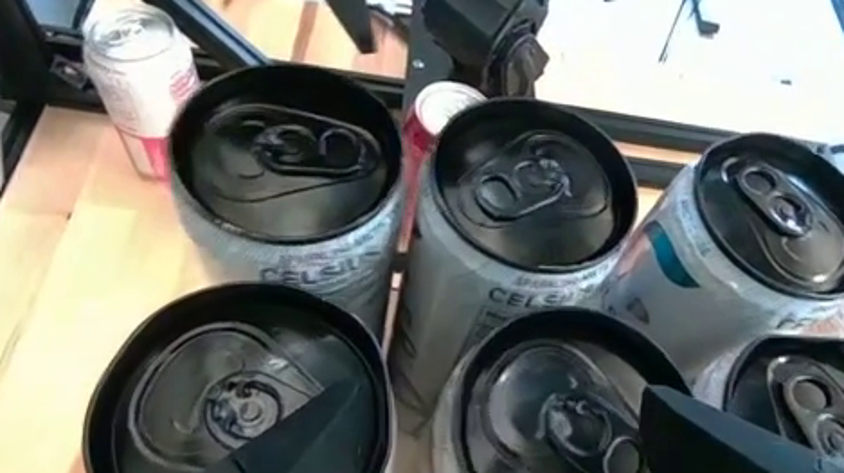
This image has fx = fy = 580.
Would the silver can located at (x=285, y=135) go between two walls 0.03 m apart? Write 1 for yes and 0 for no. 0
So how far away from us is the cola can located at (x=137, y=51) in this picture? A rough figure will do. I'd say 0.37 m.
Between the red can located at (x=445, y=98) and the silver can located at (x=285, y=135), what's closest to the camera? The nearer one is the silver can.
